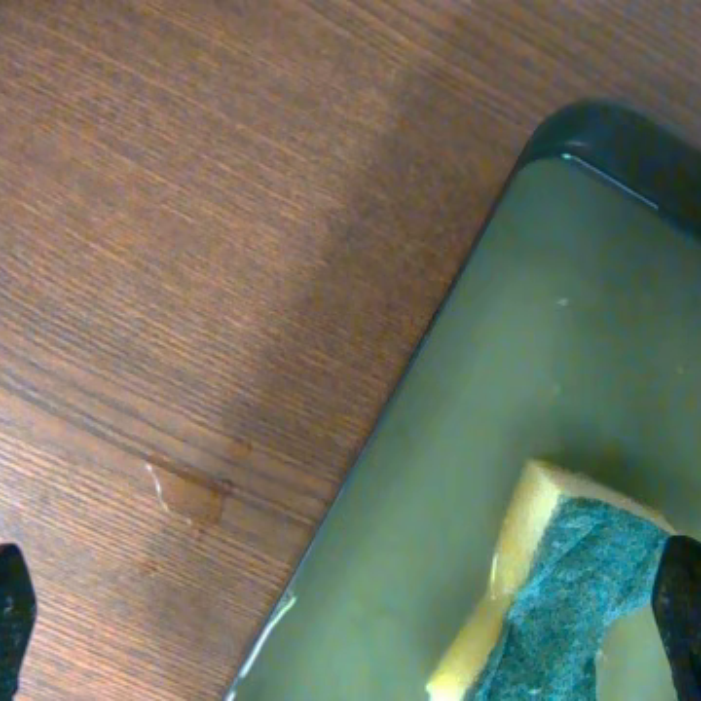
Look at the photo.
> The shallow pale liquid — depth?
9.0 inches
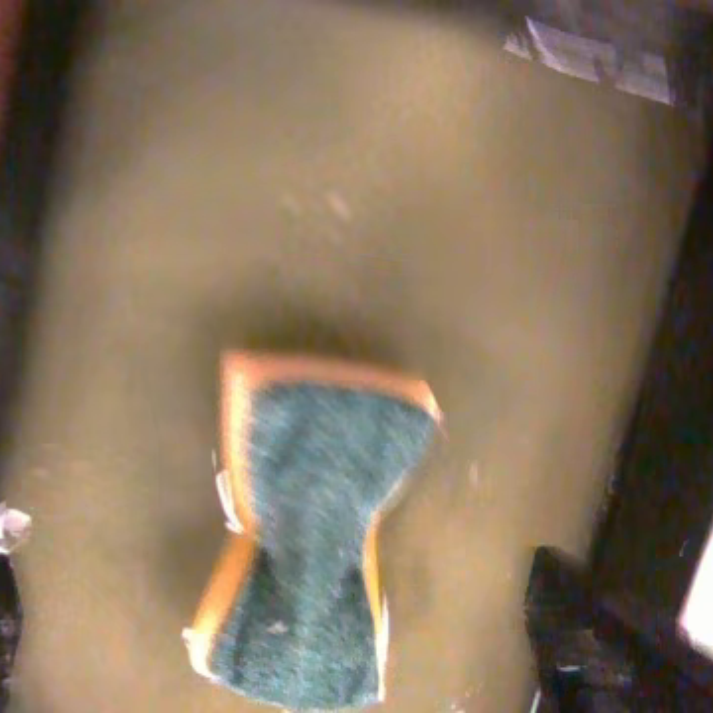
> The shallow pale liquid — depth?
7.1 inches
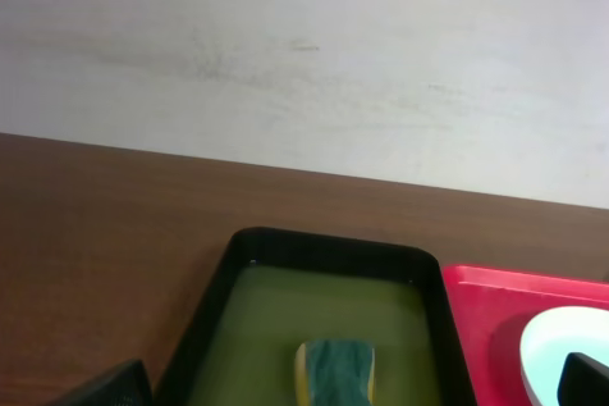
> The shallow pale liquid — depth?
14.1 inches
